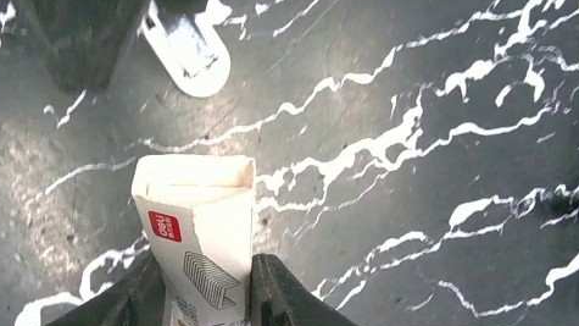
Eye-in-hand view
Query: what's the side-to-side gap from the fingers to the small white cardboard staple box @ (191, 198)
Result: Left by 0.003 m.
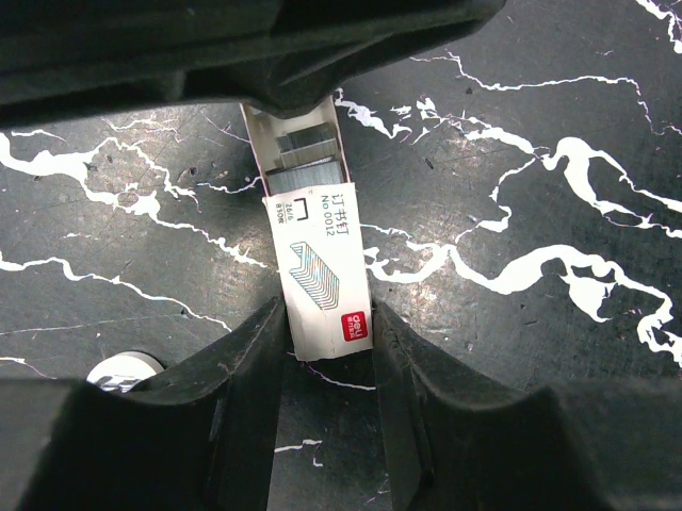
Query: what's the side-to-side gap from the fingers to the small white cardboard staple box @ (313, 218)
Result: Left by 0.004 m.
